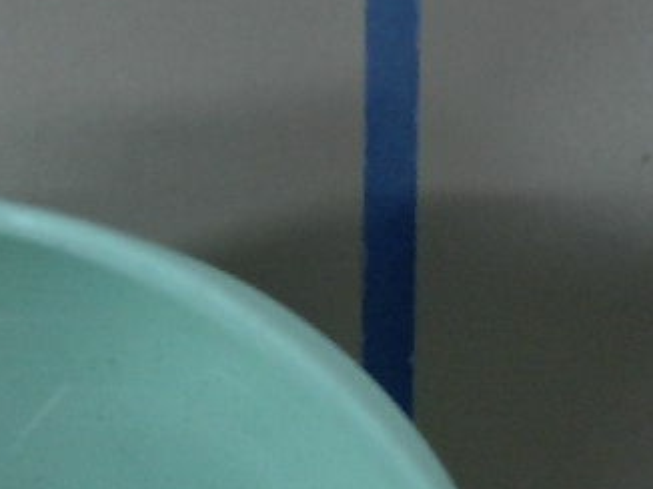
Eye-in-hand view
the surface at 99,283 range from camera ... 15.8 centimeters.
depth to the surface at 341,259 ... 17.2 centimeters.
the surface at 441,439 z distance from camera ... 17.3 centimeters.
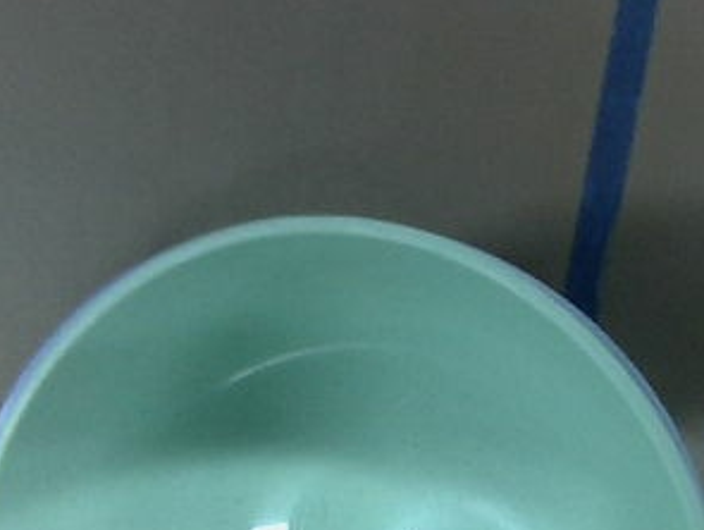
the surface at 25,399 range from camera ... 22.9 centimeters.
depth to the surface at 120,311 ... 22.8 centimeters.
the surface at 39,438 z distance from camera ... 23.6 centimeters.
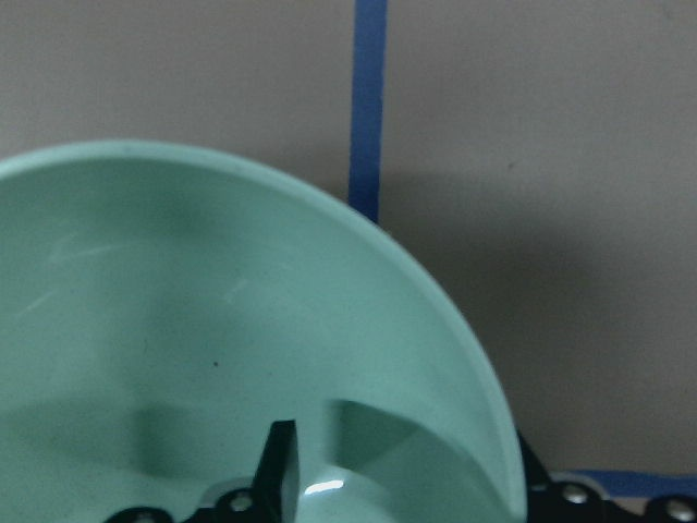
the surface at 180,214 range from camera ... 13.9 centimeters.
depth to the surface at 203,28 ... 15.5 centimeters.
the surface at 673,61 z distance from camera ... 15.2 centimeters.
